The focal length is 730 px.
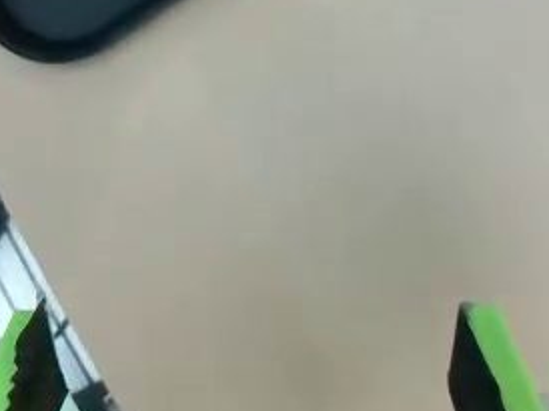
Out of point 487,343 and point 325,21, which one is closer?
point 487,343

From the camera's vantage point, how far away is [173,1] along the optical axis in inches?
13.94

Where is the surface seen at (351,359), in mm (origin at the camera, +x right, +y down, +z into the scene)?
(38, 77, 356)

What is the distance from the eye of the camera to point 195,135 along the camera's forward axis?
1.183ft

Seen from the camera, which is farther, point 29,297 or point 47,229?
point 29,297

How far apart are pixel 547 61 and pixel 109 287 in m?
0.250

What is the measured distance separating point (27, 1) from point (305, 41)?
0.504ft

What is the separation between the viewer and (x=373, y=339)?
35.4 centimetres

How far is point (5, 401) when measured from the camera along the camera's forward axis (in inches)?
4.31

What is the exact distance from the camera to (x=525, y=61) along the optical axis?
0.326 m

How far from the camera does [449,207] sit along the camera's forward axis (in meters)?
0.341

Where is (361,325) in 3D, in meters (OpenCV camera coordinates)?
(0.043, 0.060, 0.354)

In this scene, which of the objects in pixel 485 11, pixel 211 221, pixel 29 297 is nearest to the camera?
pixel 485 11

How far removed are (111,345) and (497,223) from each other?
0.686 feet

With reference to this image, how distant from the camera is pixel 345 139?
0.347 m

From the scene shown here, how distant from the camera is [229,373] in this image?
37.0cm

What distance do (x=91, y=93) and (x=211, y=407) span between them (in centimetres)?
17.7

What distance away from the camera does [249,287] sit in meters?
0.363

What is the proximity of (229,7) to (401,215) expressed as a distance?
0.436ft

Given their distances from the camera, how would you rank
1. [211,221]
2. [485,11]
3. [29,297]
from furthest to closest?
[29,297] → [211,221] → [485,11]

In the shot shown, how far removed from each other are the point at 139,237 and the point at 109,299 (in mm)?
39

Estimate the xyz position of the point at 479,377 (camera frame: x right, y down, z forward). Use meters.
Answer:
(0.034, 0.029, 0.116)

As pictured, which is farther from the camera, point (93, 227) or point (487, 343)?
point (93, 227)
